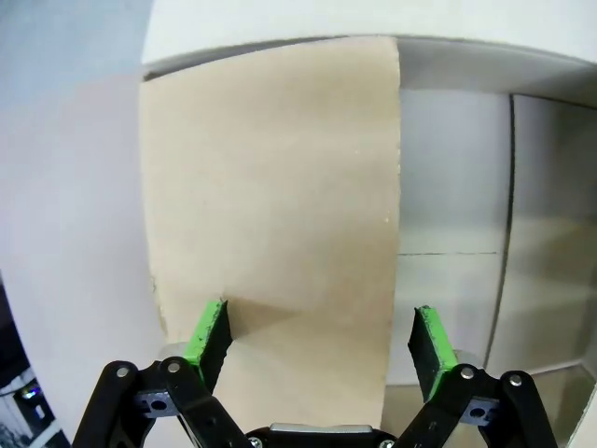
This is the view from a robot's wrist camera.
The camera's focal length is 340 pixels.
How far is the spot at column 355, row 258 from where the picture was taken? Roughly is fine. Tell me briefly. It's about 0.14 m away.
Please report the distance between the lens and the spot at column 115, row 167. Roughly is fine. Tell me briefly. Approximately 0.27 m.
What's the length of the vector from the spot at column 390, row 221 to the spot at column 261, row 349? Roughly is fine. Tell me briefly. About 0.09 m, straight-line.
